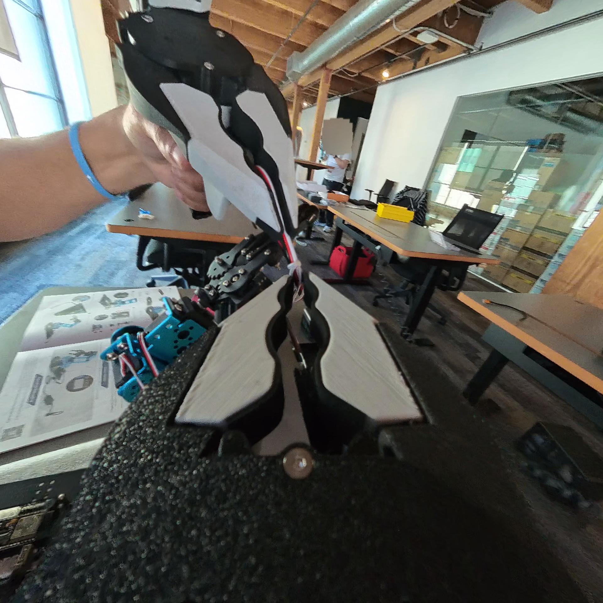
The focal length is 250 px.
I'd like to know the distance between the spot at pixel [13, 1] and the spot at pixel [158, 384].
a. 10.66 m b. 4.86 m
b
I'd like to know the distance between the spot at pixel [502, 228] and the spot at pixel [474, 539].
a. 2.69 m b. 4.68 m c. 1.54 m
b
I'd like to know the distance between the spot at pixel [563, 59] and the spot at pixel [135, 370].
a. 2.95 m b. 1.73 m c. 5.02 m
c
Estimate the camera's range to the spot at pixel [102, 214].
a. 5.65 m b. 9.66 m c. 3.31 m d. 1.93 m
c
